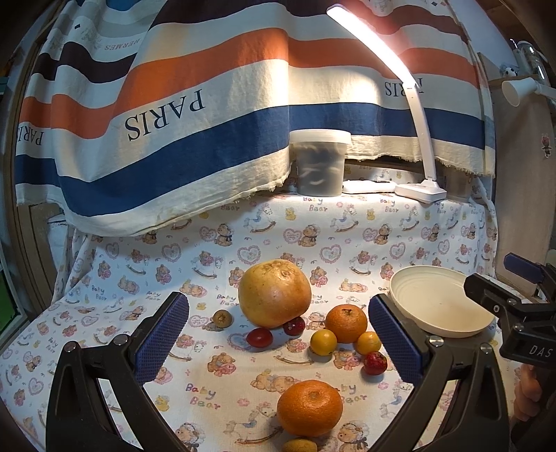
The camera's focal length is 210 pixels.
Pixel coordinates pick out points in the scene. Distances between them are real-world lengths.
Length of the straight line joining point (423,155) and point (174,349)?
Answer:
53.1 cm
What's the z-distance of point (250,364) from the camera?
Answer:
19.0 cm
How far back from the lens is point (174,349)?
Answer:
19.8 cm
i need the depth for point (341,107)
Answer:
33.0 cm
Quick one: depth of point (423,155)?
Answer:
34.2 cm
What's the z-distance of point (375,360) from the camera?
Answer:
16.2 cm
